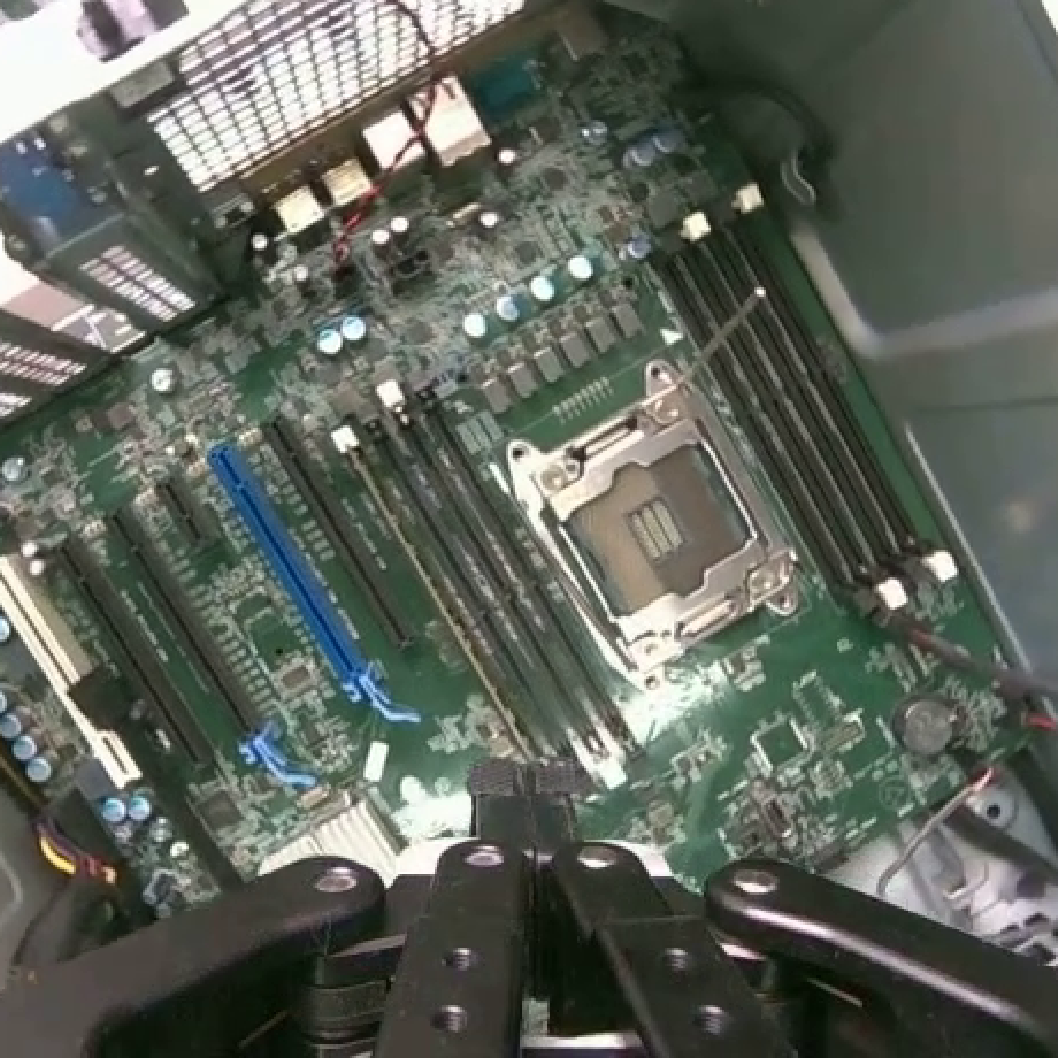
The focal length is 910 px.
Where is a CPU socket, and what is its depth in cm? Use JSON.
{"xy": [647, 511], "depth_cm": 31.9}
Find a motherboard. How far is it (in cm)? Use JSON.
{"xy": [525, 472], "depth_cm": 31.5}
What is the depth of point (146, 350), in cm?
30.6
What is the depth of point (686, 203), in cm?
31.3
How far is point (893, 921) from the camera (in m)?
0.093
